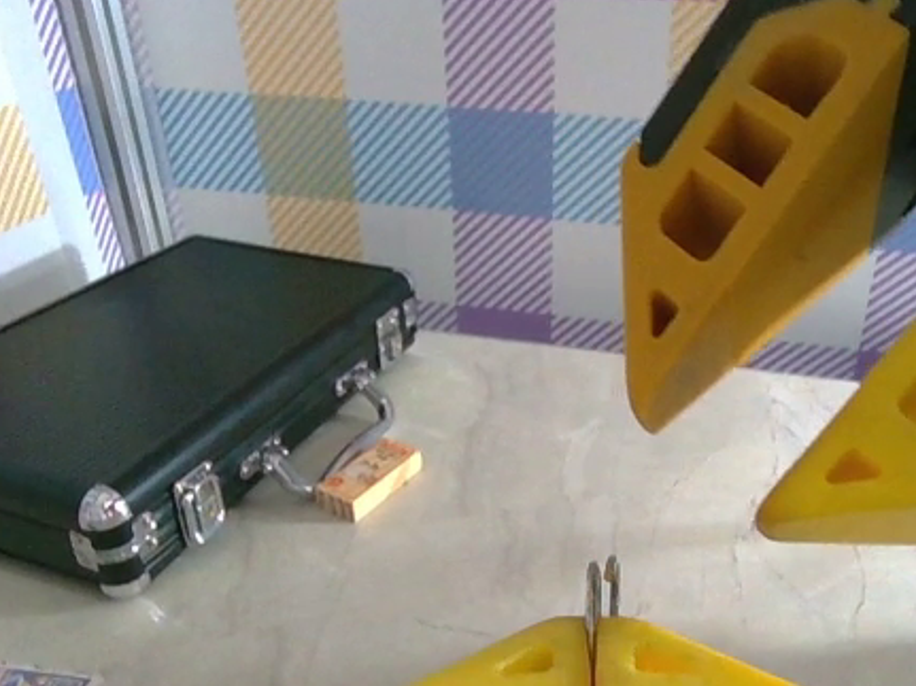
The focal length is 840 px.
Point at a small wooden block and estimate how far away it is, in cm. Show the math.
Location: (353, 489)
Endpoints: (329, 510), (409, 447)
Apparent span = √((409 − 329)² + (510 − 447)²) = 102 px
Physical span ≈ 6.1 cm
Distance = focal length × physical span ÷ apparent span = 840 × 6.1 ÷ 102 = 50.2 cm
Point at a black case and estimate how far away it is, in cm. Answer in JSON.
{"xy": [94, 436], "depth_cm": 41.9}
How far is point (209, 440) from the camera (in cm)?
43.3
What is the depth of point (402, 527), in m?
0.467
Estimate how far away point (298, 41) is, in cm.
66.9
